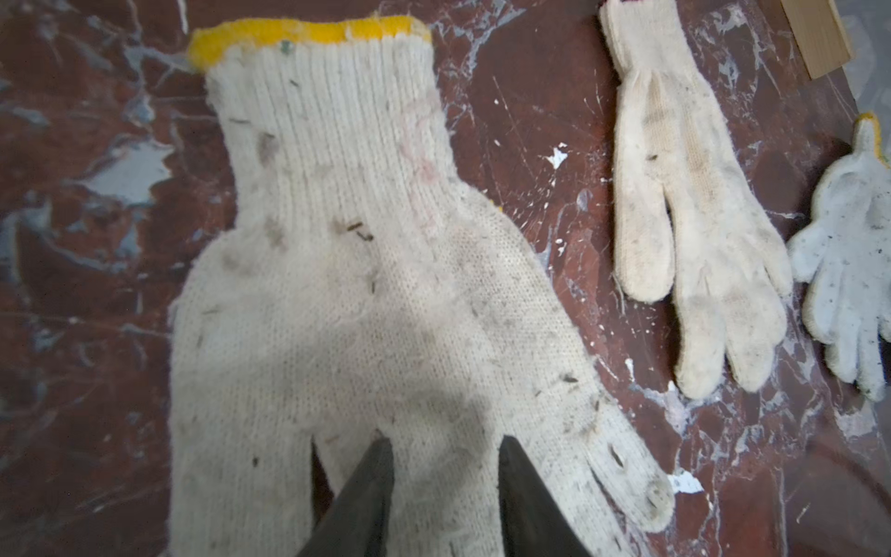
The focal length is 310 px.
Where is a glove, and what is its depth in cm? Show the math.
Location: (725, 262)
Edge pixels: (620, 84), (758, 388)
Apparent size = sqrt((758 - 620)^2 + (388 - 84)^2) = 334 px
Actual size ≈ 17.5 cm
Distance = focal length * actual size / apparent size = 310 * 17.5 / 334 = 16.2 cm
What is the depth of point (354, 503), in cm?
6.9
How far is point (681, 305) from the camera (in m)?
0.156
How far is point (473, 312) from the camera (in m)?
0.112
